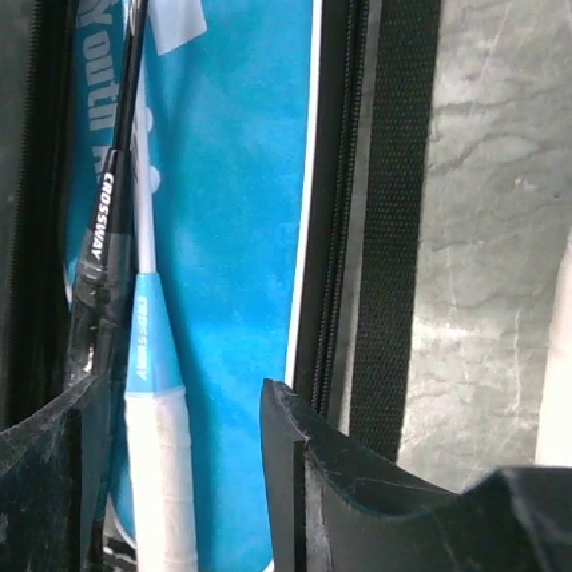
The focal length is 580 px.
What lateral offset do the fingertips have to make up to be aligned with the blue cover at pixel (x=230, y=80)?
Right: 14 mm.

what is distance of the blue cover at pixel (x=230, y=80) to the camera
209 mm.

